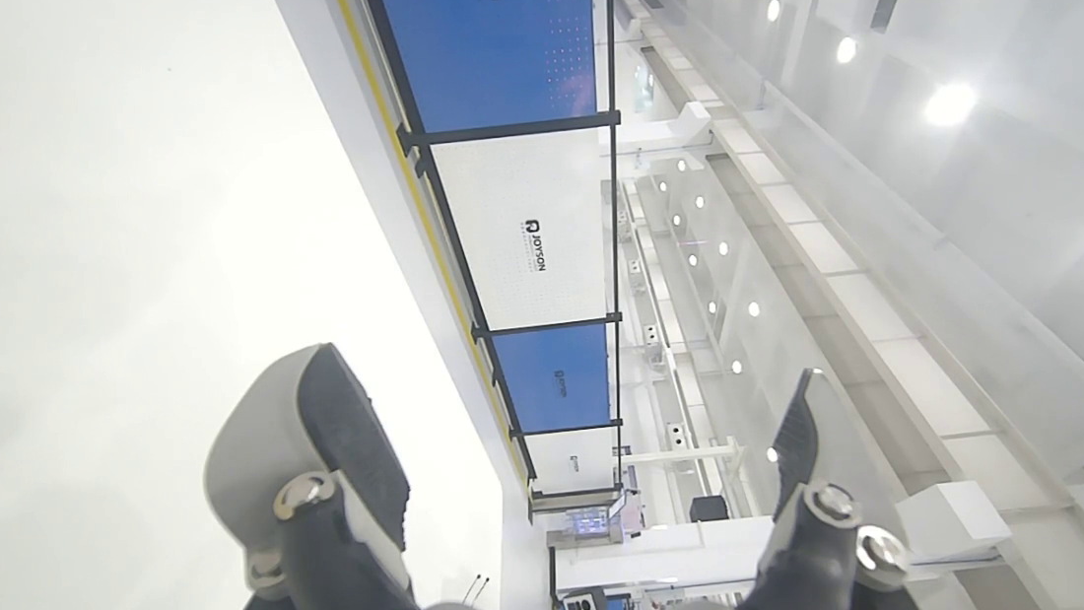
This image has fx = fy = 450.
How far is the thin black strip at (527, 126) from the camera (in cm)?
210.4
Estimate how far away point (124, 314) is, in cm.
20.1
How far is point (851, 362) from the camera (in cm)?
368.2
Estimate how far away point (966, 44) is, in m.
2.470
